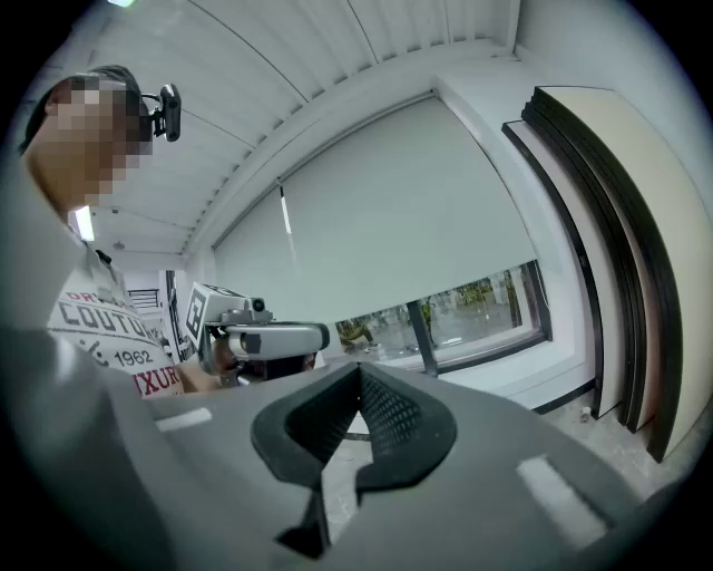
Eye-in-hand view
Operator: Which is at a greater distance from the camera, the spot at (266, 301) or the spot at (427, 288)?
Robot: the spot at (266, 301)
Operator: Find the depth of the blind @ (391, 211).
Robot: 1.092 m
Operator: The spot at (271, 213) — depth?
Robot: 1.545 m
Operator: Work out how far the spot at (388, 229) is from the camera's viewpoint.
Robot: 1.104 m
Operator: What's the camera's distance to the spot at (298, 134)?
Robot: 1.163 m
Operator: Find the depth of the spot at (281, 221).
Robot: 1.484 m
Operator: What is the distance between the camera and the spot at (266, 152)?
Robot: 1.230 m
